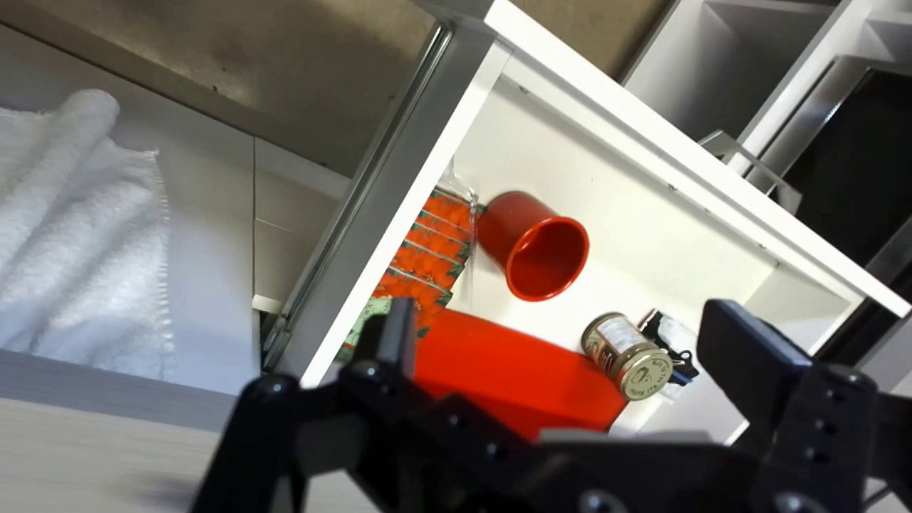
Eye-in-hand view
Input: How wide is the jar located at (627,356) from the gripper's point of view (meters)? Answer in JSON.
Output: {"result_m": 0.066}
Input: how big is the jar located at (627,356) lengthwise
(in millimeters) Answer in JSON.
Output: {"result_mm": 112}
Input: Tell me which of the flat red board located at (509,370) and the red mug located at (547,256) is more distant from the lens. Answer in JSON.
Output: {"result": "flat red board"}
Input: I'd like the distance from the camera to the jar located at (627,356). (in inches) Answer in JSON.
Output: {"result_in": 24.8}
